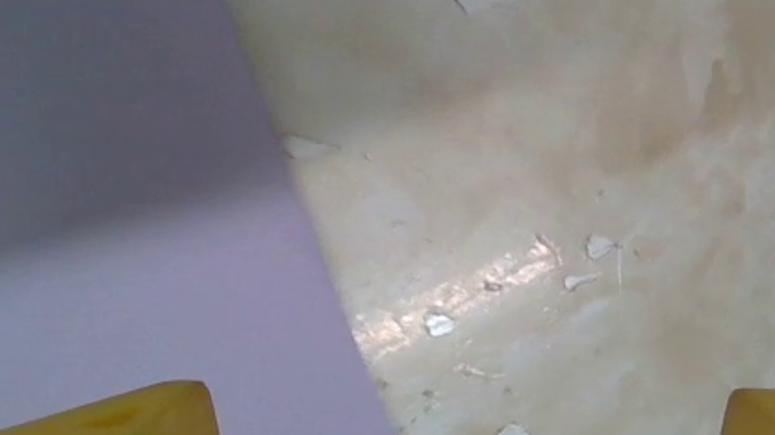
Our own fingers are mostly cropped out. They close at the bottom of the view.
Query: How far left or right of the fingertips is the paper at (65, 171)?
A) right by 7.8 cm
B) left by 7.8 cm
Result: B
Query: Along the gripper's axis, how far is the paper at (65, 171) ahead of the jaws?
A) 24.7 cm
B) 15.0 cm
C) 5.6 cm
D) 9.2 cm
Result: C
